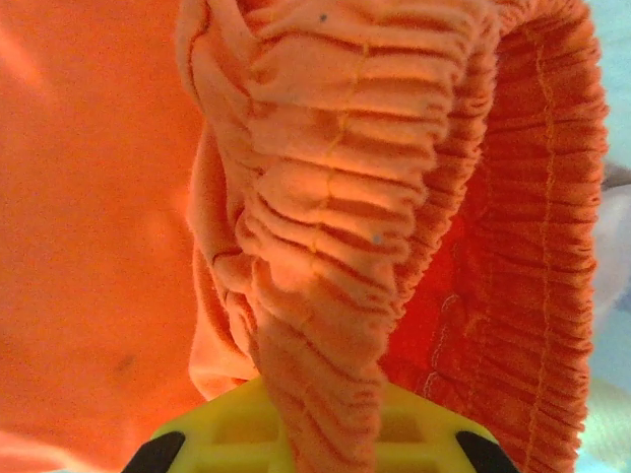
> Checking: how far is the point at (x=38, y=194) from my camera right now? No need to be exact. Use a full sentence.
In camera coordinates, the point at (x=38, y=194) has a depth of 0.21 meters.
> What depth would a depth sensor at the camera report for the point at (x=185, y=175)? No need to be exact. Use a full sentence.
The range from the camera to the point at (x=185, y=175) is 0.24 meters.
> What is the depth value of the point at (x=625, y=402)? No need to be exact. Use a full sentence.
The estimated depth of the point at (x=625, y=402) from the camera is 0.46 meters.
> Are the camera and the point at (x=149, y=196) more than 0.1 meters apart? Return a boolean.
true
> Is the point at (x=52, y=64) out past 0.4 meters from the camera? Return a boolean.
false
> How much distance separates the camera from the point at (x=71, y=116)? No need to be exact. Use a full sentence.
By my estimate, the point at (x=71, y=116) is 0.21 meters from the camera.
